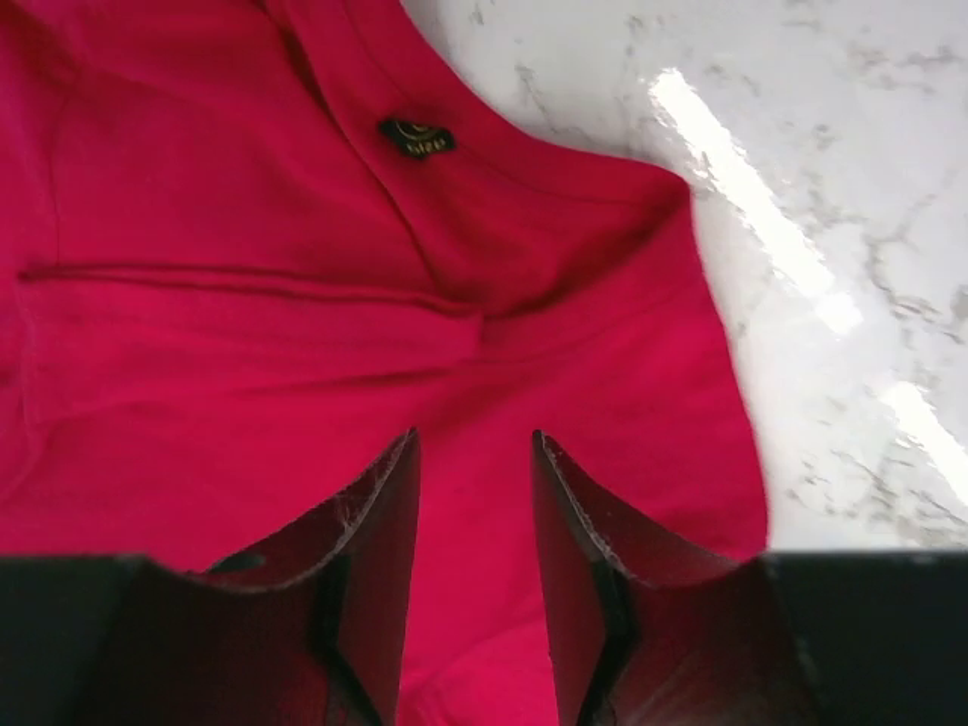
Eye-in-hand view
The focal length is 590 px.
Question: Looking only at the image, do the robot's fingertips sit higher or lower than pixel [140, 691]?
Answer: higher

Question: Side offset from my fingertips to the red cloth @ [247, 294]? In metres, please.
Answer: left 0.078 metres

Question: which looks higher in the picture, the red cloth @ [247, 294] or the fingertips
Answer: the red cloth @ [247, 294]

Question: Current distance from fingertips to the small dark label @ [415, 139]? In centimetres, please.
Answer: 8.9 centimetres

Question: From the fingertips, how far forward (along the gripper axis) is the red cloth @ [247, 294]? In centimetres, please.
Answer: 7.0 centimetres

